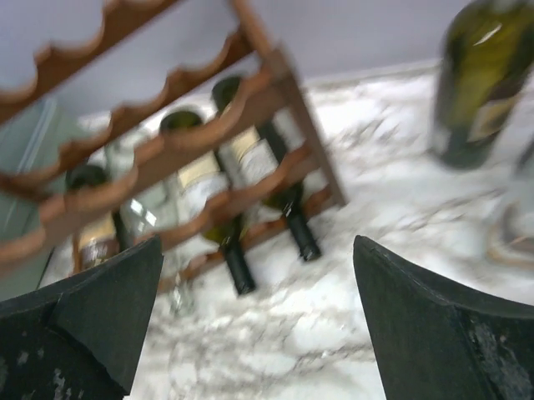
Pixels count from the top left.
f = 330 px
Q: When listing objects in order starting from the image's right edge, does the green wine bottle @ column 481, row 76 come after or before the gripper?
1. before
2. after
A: 1
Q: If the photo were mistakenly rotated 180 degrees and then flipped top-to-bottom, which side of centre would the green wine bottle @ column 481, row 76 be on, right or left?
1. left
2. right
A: 1
